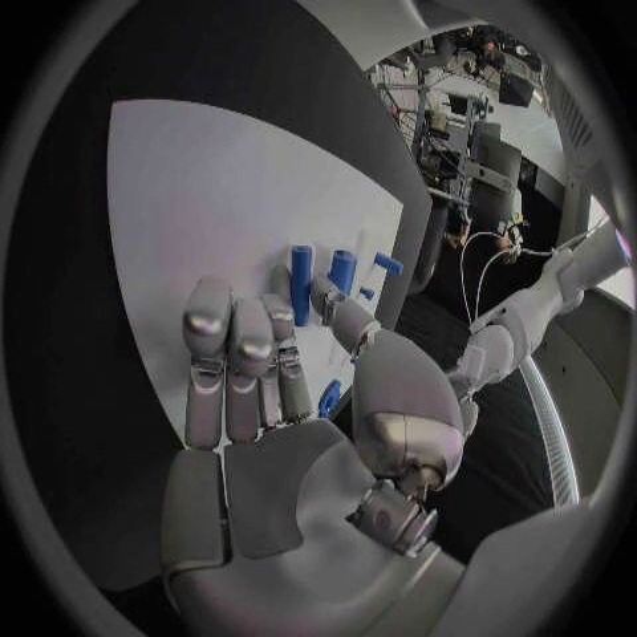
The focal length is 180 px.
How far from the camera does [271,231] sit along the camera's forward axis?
0.12 meters

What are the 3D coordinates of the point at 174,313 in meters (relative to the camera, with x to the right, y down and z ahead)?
(-0.081, -0.002, 0.085)

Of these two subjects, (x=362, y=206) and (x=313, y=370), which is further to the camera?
(x=313, y=370)

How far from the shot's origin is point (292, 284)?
13.9 cm

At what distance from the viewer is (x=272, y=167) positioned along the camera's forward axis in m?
0.10

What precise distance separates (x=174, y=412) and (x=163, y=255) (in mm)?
93

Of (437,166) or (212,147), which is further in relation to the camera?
(437,166)

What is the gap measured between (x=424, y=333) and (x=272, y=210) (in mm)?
2102

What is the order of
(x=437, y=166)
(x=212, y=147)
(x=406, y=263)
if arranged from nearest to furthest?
(x=212, y=147) → (x=406, y=263) → (x=437, y=166)

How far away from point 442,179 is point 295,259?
1.80 m

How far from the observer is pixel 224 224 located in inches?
3.57

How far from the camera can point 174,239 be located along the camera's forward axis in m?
0.07

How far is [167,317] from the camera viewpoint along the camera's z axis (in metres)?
0.08

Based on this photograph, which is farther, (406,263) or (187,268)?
(406,263)

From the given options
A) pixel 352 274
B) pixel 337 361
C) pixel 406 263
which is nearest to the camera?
pixel 352 274

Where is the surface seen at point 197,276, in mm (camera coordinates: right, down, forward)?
(-68, -19, 89)

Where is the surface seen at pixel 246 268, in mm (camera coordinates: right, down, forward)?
(-45, -26, 113)

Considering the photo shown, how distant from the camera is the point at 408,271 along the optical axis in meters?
0.54

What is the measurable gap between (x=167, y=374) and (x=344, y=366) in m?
0.31

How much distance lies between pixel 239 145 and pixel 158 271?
0.07 m

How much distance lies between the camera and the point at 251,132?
7.6 centimetres

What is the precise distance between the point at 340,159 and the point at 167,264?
14.8 cm

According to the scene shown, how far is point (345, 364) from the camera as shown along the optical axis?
354 millimetres
